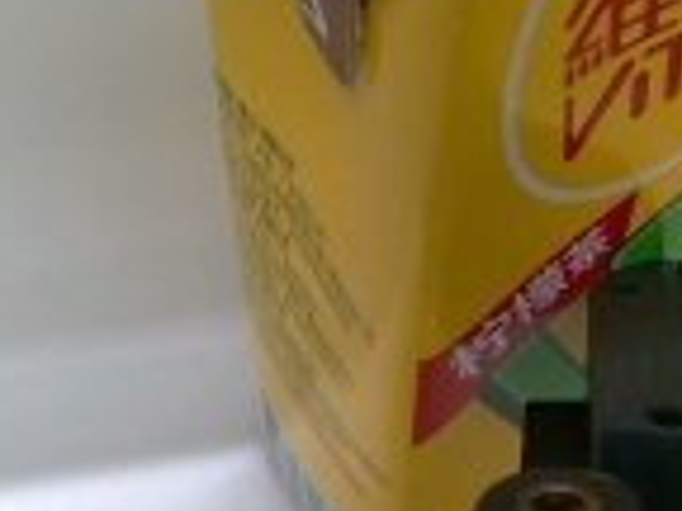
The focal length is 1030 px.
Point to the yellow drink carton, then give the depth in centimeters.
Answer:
(547, 92), 7.8 centimeters

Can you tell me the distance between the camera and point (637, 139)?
8.0 cm

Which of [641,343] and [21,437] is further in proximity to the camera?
[21,437]

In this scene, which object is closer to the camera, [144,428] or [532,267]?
[532,267]

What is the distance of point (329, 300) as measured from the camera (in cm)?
9.2

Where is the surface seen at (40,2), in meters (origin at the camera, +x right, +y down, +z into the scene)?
(-0.034, -0.029, 0.136)

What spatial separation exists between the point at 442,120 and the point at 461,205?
0.034 feet

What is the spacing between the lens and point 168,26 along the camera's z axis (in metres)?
0.140

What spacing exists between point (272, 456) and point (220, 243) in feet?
0.108

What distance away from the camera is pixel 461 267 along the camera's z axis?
8.3 cm

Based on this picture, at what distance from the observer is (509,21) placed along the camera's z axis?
0.066 meters

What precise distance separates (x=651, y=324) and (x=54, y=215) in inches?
3.83

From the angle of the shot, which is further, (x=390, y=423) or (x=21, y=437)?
(x=21, y=437)

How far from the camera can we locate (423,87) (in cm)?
6.9

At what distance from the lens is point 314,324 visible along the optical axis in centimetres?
9.8

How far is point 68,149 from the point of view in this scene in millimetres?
149

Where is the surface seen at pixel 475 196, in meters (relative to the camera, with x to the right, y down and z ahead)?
(0.011, -0.005, 0.083)
